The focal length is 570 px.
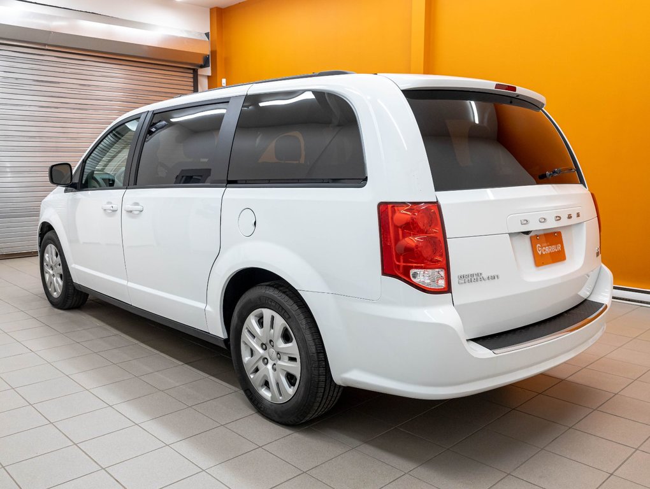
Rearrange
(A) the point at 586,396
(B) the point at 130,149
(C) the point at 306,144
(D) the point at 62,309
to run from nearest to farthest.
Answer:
1. (C) the point at 306,144
2. (A) the point at 586,396
3. (B) the point at 130,149
4. (D) the point at 62,309

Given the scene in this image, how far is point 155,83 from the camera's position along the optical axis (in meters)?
8.99

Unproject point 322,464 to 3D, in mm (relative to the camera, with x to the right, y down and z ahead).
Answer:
(-12, 890, 2287)

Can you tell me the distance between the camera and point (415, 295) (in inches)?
79.7

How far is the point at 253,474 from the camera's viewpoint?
2217mm

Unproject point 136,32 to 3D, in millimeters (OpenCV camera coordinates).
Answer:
(-2777, -3115, 8320)

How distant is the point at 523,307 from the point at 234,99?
1.71m

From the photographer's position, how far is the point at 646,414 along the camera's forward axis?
9.13 ft

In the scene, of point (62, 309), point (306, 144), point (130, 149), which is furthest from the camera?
point (62, 309)

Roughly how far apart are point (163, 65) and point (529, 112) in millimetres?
7638

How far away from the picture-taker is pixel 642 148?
489 cm

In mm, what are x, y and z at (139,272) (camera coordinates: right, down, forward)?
(-1110, 170, 3395)

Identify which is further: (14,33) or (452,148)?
(14,33)

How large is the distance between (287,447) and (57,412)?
1.20 m

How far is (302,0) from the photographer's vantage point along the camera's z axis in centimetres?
793

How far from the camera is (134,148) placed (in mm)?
3531

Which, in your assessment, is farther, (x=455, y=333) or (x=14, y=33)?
(x=14, y=33)

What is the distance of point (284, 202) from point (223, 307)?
0.70 metres

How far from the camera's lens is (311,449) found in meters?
2.41

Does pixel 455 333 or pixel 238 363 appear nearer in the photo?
pixel 455 333

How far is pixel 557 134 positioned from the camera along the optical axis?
2807 mm

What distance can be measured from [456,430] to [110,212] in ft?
8.13

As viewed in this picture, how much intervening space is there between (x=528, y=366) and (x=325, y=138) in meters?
1.22
